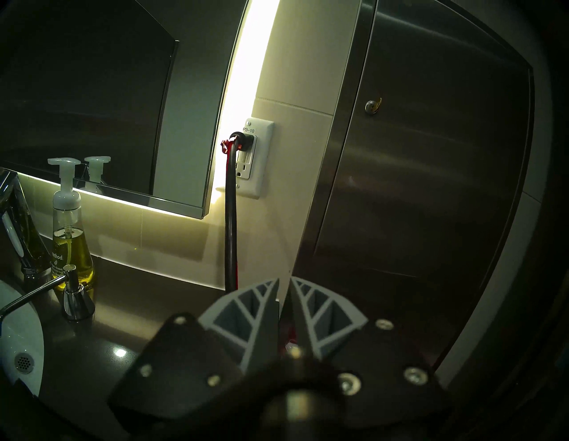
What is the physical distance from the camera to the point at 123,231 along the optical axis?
14.55 inches

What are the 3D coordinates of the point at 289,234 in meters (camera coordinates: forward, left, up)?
(0.369, -0.011, -0.022)

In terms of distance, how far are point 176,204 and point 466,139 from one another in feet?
1.580

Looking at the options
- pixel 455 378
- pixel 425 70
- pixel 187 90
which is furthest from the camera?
pixel 455 378

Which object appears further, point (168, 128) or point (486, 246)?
point (486, 246)

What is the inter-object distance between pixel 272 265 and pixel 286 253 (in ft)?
0.114

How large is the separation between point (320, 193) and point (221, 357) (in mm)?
309

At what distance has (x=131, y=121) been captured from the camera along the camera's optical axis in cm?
26.9

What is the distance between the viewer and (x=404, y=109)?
1.023ft

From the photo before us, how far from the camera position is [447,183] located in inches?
13.51

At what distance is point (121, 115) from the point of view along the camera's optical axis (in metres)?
0.267

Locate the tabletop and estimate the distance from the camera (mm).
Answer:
(147, 294), 335 mm

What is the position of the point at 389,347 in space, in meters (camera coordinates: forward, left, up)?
(0.062, -0.033, -0.039)

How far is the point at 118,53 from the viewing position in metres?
0.236

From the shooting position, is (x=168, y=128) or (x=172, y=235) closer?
(x=168, y=128)

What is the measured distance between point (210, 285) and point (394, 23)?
550 millimetres

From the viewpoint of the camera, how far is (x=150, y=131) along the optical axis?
0.272 meters

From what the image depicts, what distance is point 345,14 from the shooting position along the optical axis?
27.6cm

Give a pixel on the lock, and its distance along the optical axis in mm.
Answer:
(370, 106), 311 mm
